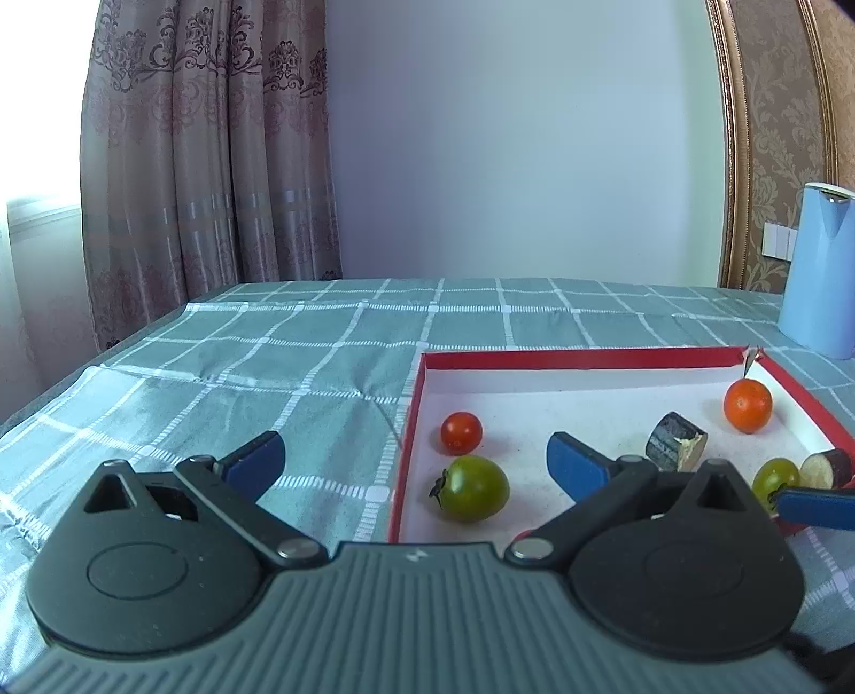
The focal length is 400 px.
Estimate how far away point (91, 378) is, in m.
0.342
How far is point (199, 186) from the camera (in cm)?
76.4
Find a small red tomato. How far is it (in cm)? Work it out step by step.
Position in the image: (461, 432)
Opposite edges: (442, 442), (480, 423)
Span in the image = sqrt((480 - 442)^2 + (442 - 423)^2) = 42 px
True span: about 2.6 cm
Depth = focal length * true span / span in the image = 400 * 2.6 / 42 = 24.8 cm
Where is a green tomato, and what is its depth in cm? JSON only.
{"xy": [473, 490], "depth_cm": 18.3}
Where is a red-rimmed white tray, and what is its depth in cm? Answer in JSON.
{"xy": [607, 399], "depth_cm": 28.7}
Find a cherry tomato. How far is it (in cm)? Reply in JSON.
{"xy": [746, 399], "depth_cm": 21.9}
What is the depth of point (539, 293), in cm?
56.4
